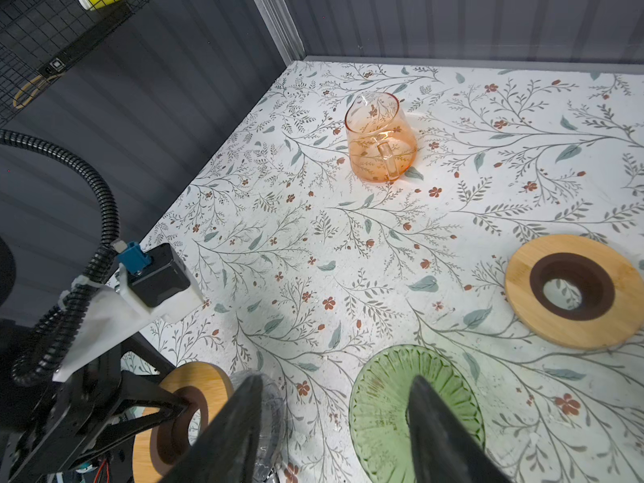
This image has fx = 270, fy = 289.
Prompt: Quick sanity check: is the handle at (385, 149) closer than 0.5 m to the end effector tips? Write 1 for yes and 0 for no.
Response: 1

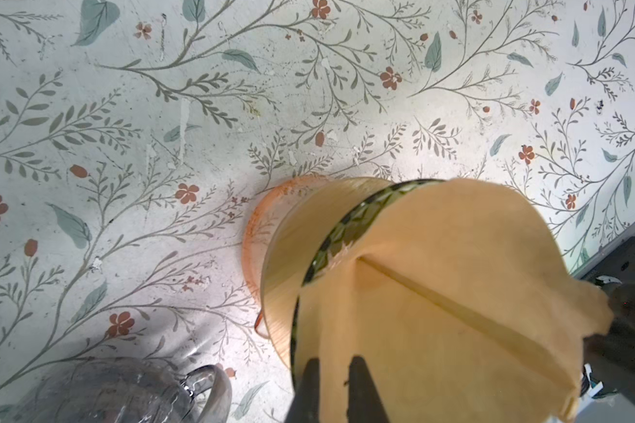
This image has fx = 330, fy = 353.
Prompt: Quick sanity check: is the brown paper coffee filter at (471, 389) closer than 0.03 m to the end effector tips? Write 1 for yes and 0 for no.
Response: 0

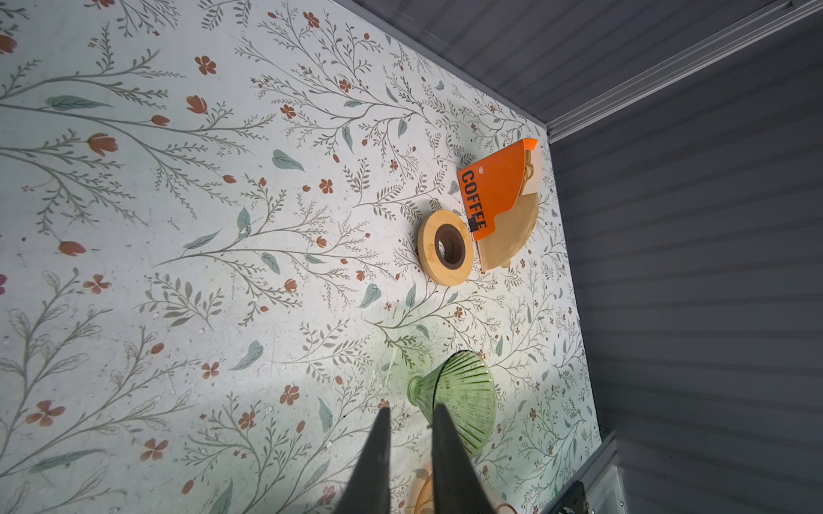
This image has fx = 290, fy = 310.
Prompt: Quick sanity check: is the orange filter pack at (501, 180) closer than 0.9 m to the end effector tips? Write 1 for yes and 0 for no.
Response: 1

